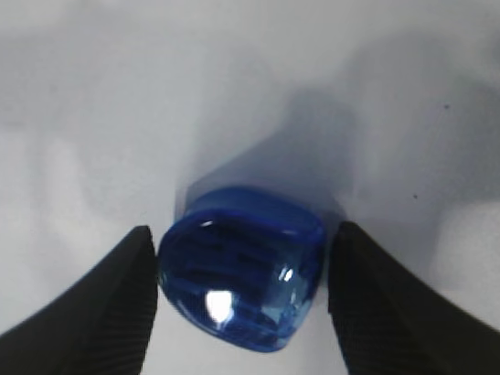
Determine whether the blue pencil sharpener is narrower than 2.2 inches. Write 1 for yes and 0 for no.
Answer: 1
How far back from the lens is the blue pencil sharpener?
Answer: Approximately 4.3 inches.
